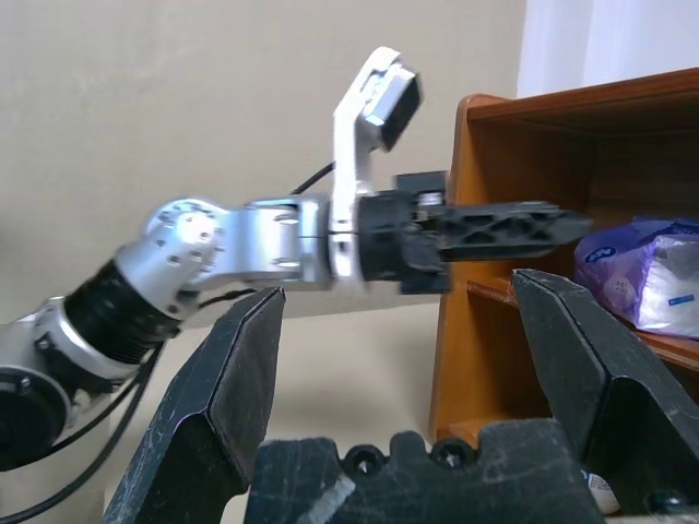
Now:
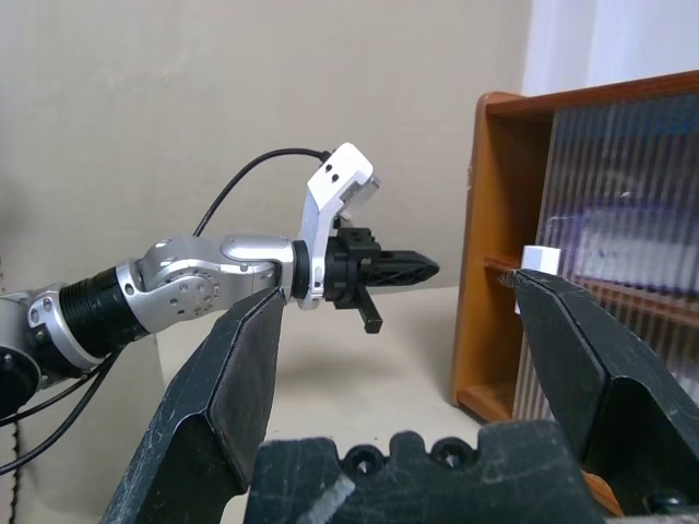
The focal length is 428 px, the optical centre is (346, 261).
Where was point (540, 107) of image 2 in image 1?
[527, 111]
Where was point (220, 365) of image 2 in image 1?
on the gripper
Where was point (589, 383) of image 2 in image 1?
on the gripper
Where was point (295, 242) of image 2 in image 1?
moved
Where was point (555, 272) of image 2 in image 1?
hidden
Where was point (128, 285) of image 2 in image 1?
moved
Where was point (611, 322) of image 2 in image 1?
on the gripper
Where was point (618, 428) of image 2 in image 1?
on the gripper
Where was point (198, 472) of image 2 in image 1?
on the gripper
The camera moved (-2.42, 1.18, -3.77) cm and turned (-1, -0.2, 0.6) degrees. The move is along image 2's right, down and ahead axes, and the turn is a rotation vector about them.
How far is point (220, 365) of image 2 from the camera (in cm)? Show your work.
Same point in image 1: it moves with the camera, so can't triangulate
Estimated depth ≈ 7.4 cm
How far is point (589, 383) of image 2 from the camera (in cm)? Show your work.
Same point in image 1: it moves with the camera, so can't triangulate
Estimated depth ≈ 7.0 cm
